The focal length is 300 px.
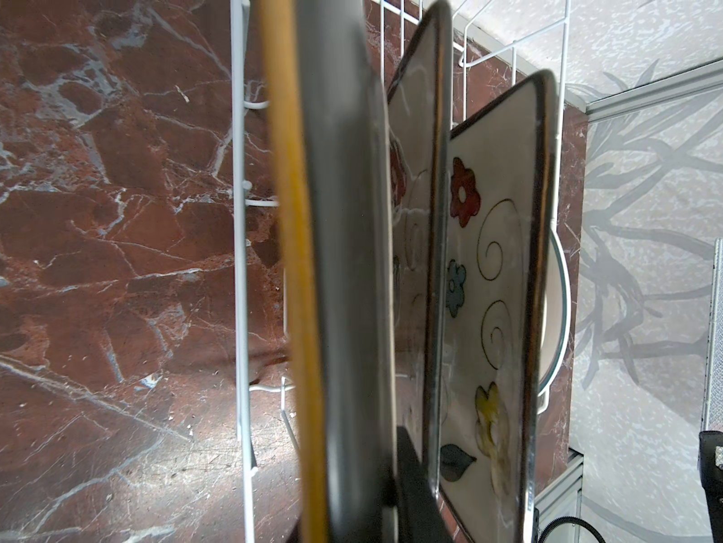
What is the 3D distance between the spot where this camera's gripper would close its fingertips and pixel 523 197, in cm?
10.6

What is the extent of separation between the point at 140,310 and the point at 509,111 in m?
0.263

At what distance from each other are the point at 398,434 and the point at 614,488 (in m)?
0.881

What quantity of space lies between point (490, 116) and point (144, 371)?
27.8cm

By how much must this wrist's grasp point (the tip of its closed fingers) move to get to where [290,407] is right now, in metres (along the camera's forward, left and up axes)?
(0.203, 0.070, -0.072)

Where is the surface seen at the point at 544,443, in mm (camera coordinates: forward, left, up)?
(592, -364, -318)

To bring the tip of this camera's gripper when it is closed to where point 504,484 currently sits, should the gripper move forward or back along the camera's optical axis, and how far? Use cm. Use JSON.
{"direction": "forward", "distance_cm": 4.1}

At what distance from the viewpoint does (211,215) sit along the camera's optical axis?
24.9cm

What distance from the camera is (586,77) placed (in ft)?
1.826

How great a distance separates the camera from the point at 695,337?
0.539 meters

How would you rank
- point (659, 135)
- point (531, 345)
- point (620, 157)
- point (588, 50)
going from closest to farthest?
point (531, 345) < point (588, 50) < point (659, 135) < point (620, 157)

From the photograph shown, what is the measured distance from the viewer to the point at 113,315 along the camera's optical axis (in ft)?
0.723

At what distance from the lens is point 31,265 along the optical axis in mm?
197

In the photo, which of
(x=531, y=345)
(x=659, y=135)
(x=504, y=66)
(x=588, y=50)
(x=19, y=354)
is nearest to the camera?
(x=531, y=345)

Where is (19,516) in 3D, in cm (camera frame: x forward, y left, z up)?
(20.3, 21.8, -14.6)

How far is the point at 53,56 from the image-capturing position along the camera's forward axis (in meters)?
0.196

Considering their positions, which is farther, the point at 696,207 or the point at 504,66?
the point at 696,207

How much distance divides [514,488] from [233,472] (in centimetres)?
24.4

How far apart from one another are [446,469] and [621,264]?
0.674 meters

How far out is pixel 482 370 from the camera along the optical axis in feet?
0.541

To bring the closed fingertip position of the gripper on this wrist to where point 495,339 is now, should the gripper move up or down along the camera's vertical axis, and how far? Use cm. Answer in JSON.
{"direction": "up", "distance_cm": 1.8}

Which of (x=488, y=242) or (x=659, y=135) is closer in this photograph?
(x=488, y=242)

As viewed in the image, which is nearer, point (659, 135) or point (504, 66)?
point (504, 66)

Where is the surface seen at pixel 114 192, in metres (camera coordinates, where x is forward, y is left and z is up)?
(0.216, 0.170, 0.051)

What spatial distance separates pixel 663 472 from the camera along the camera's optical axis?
1.906ft

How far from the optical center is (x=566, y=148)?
0.565 metres

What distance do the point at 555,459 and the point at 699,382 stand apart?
0.290 meters
